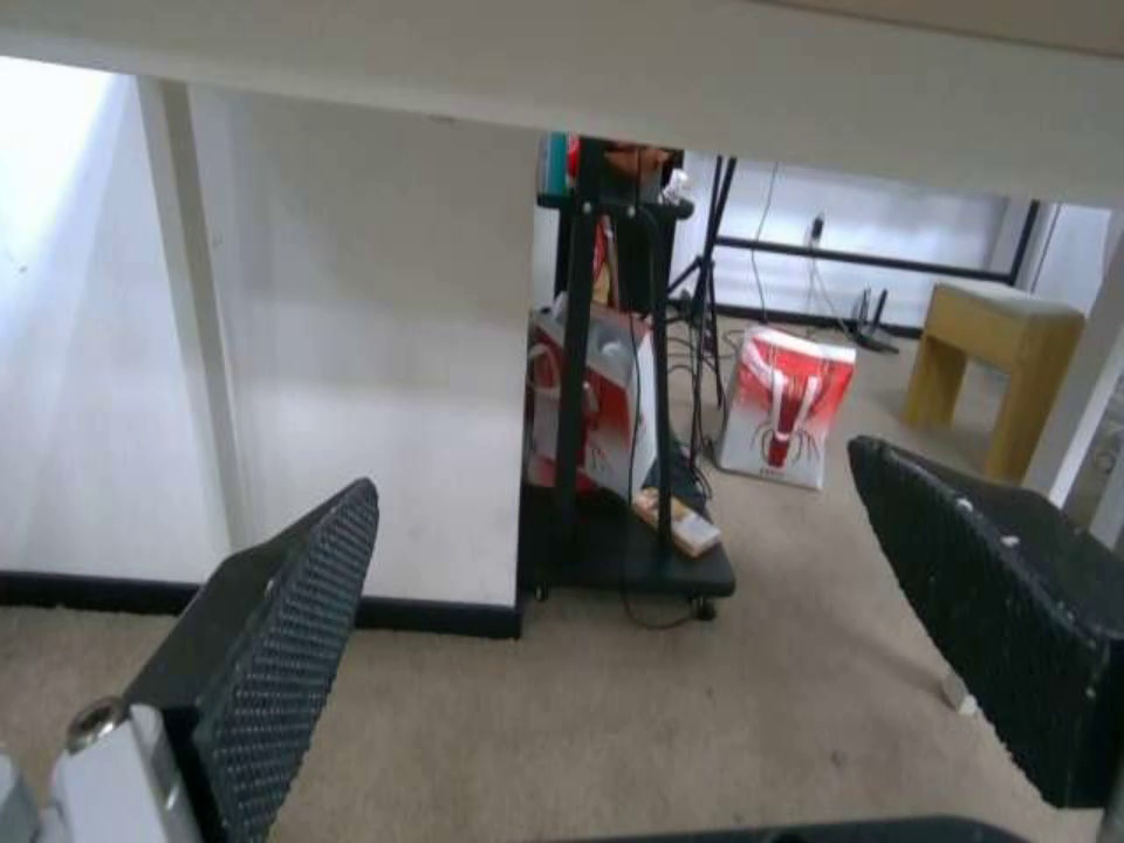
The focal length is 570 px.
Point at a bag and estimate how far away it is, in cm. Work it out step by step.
Pixel: (790, 382)
Edge pixels: (727, 393), (832, 419)
Apparent size = √((832 − 727)² + (419 − 393)²) = 108 px
True size ≈ 27.6 cm
Depth = focal length × true size ÷ apparent size = 570 × 27.6 ÷ 108 = 145.7 cm
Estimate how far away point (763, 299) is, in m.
2.99
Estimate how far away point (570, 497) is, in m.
1.08
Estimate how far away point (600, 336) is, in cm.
108.0
